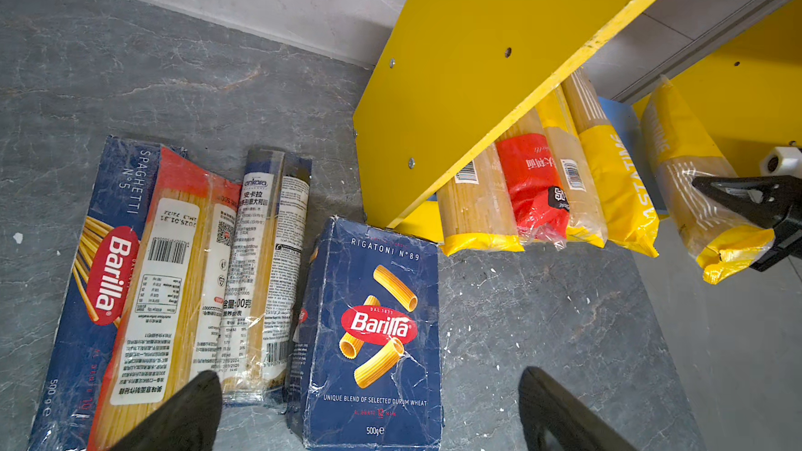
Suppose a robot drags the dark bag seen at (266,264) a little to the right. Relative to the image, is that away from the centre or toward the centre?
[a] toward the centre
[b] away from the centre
a
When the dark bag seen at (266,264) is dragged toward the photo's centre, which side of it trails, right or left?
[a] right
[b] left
b
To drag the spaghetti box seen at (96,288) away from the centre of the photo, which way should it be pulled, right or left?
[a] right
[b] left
b
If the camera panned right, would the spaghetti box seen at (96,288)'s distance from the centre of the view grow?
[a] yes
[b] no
a
